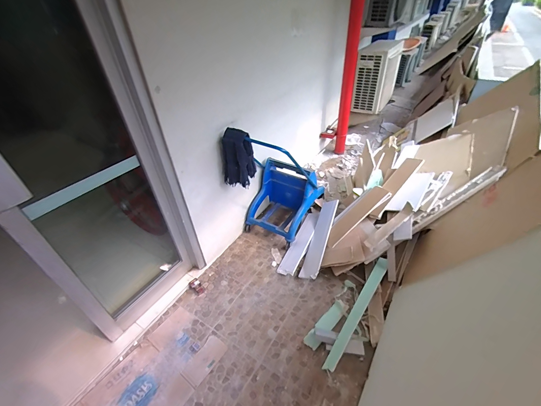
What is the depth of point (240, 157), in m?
1.502
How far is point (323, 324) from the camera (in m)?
1.484
